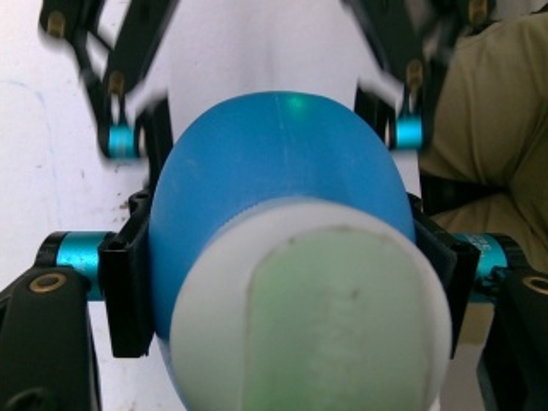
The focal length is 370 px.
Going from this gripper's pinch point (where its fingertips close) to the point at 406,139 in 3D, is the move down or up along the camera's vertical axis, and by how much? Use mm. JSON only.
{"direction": "up", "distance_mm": 32}

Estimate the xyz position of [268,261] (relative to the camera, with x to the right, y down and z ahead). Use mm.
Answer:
(-1, 9, 59)

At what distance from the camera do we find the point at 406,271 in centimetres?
6.3

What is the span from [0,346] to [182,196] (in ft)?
0.143

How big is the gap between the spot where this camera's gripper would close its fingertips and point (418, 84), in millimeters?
69

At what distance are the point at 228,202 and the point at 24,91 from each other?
313mm

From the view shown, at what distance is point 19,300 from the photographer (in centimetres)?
6.3

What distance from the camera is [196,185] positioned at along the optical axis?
8.2 centimetres

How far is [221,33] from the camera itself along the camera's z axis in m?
0.299

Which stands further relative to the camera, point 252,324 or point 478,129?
point 478,129

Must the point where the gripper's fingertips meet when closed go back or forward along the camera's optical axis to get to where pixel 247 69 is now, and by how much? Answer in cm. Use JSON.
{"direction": "forward", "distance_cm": 18.7}

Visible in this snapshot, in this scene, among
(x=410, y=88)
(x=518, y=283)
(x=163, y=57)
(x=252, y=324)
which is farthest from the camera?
(x=163, y=57)

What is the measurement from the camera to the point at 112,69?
0.122m

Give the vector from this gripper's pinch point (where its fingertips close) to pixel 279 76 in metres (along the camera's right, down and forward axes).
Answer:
(0.006, -0.112, 0.189)

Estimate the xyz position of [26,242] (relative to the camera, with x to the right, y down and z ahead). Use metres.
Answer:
(-0.214, 0.032, 0.302)

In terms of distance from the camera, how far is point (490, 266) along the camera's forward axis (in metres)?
0.092

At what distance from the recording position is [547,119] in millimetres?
418

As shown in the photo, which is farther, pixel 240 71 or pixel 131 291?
pixel 240 71

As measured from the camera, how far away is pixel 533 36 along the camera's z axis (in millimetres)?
417

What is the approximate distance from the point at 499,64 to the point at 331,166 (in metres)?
0.427

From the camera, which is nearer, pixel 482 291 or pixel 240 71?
pixel 482 291

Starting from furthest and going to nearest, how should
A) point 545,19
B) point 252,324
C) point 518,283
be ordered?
point 545,19, point 518,283, point 252,324

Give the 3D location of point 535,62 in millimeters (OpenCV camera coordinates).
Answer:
(270, -149, 413)

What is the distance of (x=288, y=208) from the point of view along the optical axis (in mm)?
67

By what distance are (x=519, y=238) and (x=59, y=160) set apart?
486 mm

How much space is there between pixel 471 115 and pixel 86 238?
1.457 feet

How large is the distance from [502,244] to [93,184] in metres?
0.294
